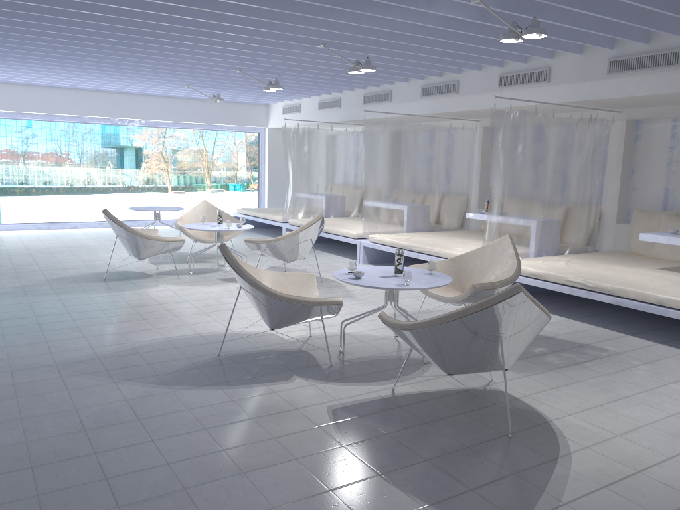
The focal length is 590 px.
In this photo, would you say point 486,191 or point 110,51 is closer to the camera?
point 110,51

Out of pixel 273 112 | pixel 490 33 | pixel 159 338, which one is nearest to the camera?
pixel 159 338

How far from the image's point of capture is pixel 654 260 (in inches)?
239

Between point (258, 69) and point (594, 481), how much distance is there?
6.70m

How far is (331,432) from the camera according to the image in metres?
2.86

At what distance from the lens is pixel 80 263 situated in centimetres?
722

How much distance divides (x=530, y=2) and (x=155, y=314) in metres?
3.89

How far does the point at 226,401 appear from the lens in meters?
3.20

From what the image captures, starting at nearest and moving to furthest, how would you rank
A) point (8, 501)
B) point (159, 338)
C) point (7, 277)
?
1. point (8, 501)
2. point (159, 338)
3. point (7, 277)

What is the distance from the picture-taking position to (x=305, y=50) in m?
6.25

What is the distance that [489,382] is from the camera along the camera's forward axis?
360 cm

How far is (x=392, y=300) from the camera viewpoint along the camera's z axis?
13.4ft

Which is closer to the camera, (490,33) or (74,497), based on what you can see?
(74,497)

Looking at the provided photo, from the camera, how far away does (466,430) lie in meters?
2.93

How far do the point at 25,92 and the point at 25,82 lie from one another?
0.17 meters

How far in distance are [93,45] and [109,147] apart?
245 inches

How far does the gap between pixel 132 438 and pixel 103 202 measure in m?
10.6

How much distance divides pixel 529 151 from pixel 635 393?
125 inches

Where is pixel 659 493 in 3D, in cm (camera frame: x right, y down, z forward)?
(130, 97, 241)

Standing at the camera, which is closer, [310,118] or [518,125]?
[518,125]

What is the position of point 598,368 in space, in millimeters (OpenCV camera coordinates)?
(1719, 752, 3913)

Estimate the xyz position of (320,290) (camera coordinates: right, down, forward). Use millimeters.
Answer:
(-202, 366, 6060)

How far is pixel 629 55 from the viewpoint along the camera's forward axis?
5539 millimetres
